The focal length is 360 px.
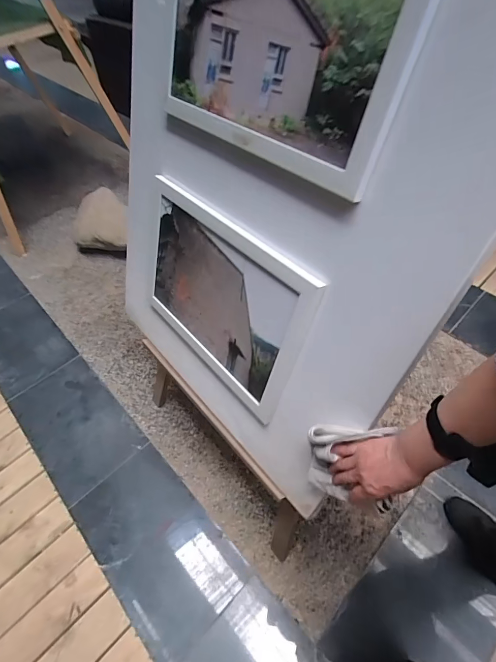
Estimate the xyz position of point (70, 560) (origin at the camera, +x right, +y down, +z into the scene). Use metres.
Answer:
(-0.515, 0.667, 1.045)

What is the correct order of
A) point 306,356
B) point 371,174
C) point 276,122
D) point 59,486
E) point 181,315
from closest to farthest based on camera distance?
point 371,174 < point 276,122 < point 306,356 < point 181,315 < point 59,486

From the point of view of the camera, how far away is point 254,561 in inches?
38.15

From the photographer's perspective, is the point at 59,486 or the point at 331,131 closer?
the point at 331,131

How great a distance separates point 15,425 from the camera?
131.0 centimetres

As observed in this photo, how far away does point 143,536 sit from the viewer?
1023mm

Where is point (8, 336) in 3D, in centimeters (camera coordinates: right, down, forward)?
(-101.6, 2.5, 152.6)

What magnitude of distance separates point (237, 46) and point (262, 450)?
2.276 feet

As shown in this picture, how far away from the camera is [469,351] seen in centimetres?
135.5

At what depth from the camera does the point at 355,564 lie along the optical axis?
0.95 metres

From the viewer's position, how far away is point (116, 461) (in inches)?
45.62

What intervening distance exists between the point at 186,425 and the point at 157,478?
19.3 centimetres

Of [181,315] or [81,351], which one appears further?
[81,351]

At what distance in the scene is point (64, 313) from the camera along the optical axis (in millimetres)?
1614

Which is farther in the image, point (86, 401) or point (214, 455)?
point (86, 401)

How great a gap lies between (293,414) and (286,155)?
0.43 m

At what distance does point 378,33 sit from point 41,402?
4.514ft

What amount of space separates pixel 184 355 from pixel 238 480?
48.9 centimetres

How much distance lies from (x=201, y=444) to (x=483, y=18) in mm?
1151

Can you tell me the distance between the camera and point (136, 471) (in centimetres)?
113.8

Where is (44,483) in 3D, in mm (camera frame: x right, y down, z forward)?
(-669, 502, 1180)

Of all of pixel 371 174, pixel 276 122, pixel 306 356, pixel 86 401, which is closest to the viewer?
pixel 371 174

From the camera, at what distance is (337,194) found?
0.46 m
